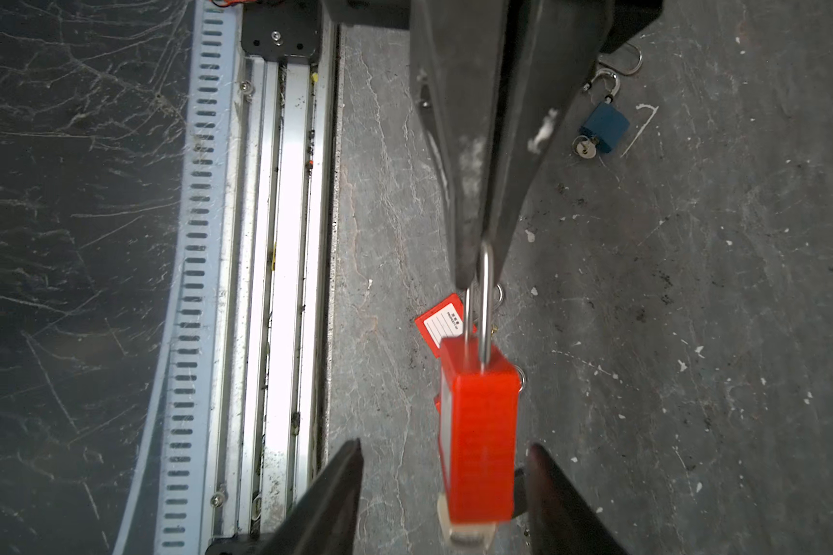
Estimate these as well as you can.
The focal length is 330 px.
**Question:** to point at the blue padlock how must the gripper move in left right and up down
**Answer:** Right: 169 mm / up: 65 mm.

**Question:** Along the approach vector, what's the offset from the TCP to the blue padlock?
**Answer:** 295 mm.

